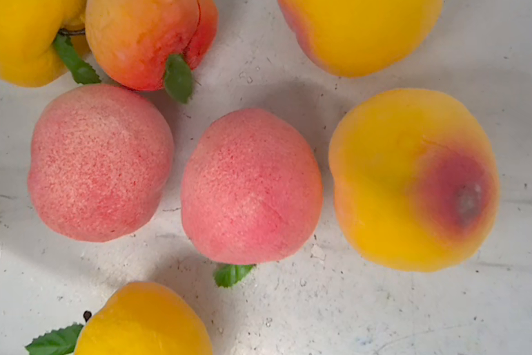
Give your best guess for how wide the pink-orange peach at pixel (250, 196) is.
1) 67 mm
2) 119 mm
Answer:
1
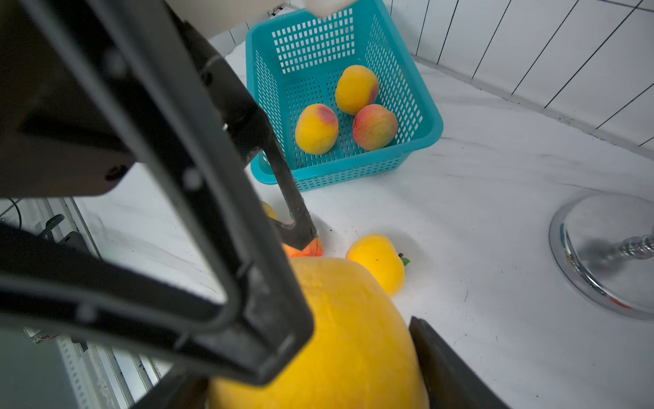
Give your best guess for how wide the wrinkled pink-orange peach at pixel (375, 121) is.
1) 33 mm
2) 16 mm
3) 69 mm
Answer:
3
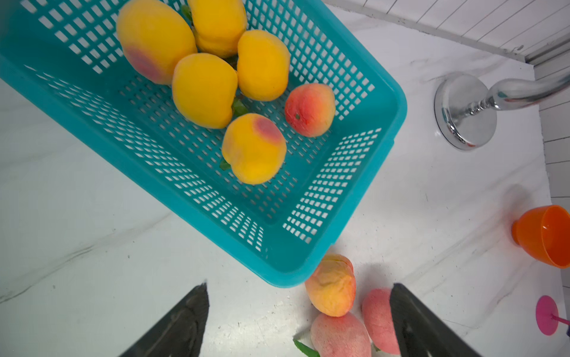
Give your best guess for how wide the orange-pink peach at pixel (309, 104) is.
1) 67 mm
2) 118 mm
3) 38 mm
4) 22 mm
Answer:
1
